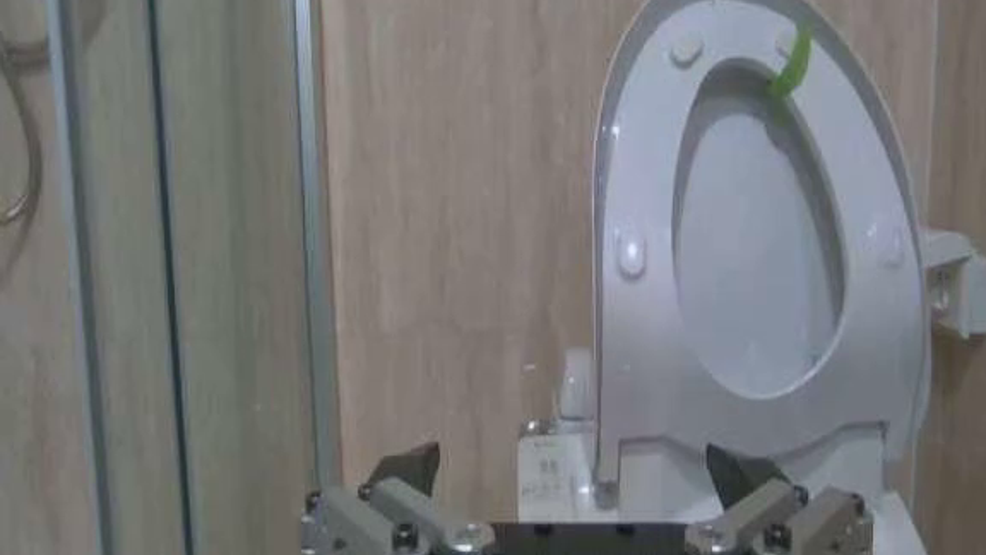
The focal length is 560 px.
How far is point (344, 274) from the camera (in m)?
0.933
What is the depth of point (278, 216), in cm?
86.9
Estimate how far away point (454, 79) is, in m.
0.933
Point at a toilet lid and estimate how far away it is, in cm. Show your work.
Pixel: (762, 312)
Edges: (594, 225), (914, 216)
Span in the image = sqrt((914 - 594)^2 + (225 - 216)^2) = 320 px
Physical span ≈ 37.6 cm
Distance from the camera = focal length * physical span / span in the image = 560 * 37.6 / 320 = 65.8 cm
